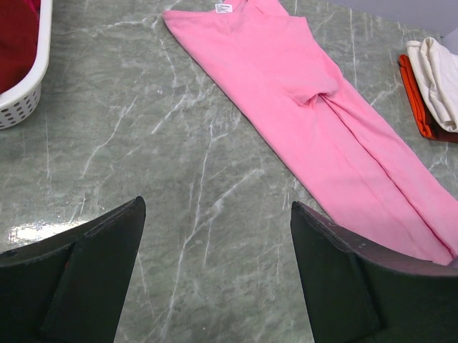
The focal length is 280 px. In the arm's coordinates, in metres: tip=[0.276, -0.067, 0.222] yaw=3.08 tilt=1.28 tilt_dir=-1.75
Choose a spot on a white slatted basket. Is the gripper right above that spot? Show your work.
White slatted basket: at (19, 100)
Where the gripper would land: (158, 248)
Error right in the picture ≈ -0.147 m
Error up in the picture ≈ 0.112 m
Picture right, in the arm's axes = (cos(yaw), sin(yaw)) = (cos(3.08), sin(3.08)) = (-0.998, 0.062)
Picture up, in the arm's axes = (-sin(yaw), cos(yaw)) = (-0.062, -0.998)
Move = error right × picture right + error up × picture up = -0.147 × (-0.998, 0.062) + 0.112 × (-0.062, -0.998) = (0.140, -0.121) m
Target = tip + move = (0.276, -0.067) + (0.140, -0.121) = (0.416, -0.188) m
Distance to move = √(0.140² + (-0.121)²) = 0.185 m
Lined up (within 0.02 m)? 0.185 ≥ 0.02, so no
